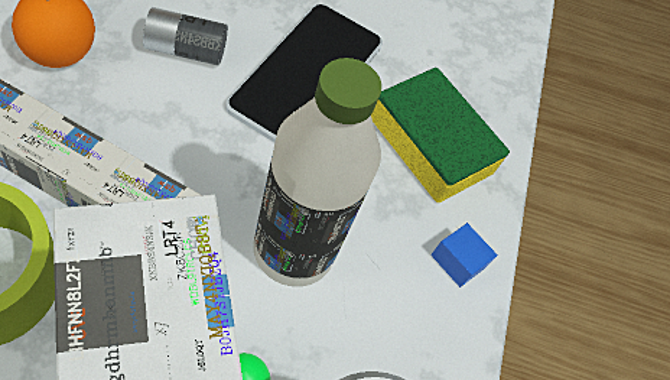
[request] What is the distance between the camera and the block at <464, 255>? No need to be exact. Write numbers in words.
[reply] four hundred eighty-two millimetres
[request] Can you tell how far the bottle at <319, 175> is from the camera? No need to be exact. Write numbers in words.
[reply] three hundred fifty-six millimetres
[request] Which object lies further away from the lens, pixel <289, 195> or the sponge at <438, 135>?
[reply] the sponge at <438, 135>
